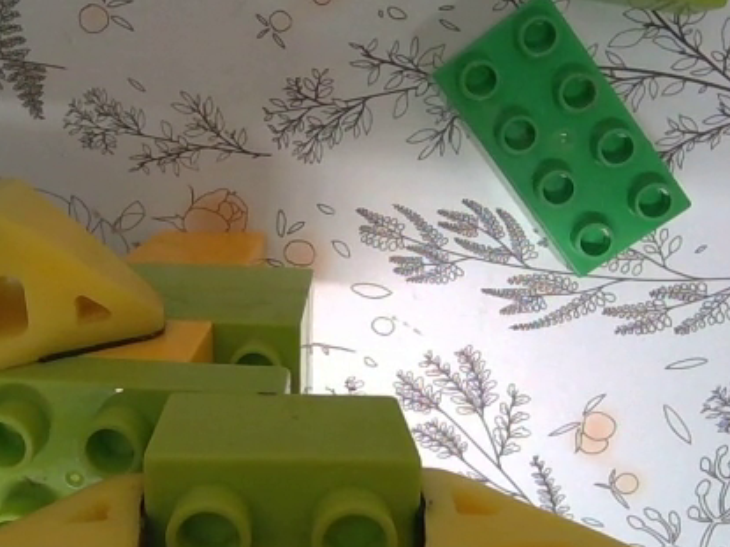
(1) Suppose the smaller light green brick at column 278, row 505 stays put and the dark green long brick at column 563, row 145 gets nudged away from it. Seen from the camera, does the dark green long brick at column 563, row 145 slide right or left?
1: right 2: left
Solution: 1: right
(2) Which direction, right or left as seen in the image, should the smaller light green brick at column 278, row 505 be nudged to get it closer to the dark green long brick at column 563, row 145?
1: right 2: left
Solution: 1: right
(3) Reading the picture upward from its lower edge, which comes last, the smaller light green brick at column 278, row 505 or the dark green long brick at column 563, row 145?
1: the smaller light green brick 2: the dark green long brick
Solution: 2: the dark green long brick
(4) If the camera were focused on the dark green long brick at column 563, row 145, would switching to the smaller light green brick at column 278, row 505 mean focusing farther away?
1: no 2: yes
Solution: 1: no
